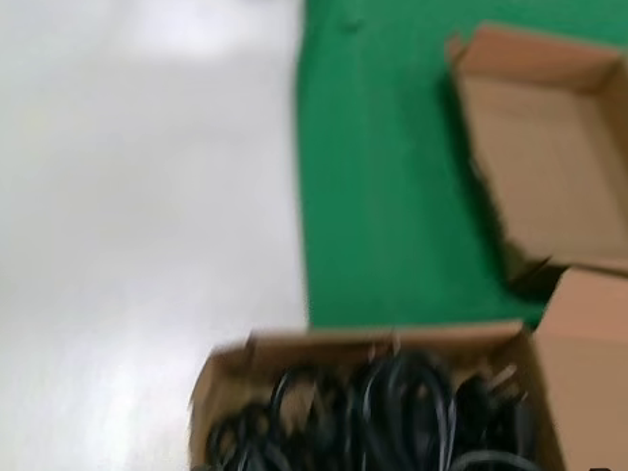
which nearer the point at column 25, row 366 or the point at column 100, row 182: The point at column 25, row 366.
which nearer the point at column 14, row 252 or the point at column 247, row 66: The point at column 14, row 252.
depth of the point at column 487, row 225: 44.4 centimetres.
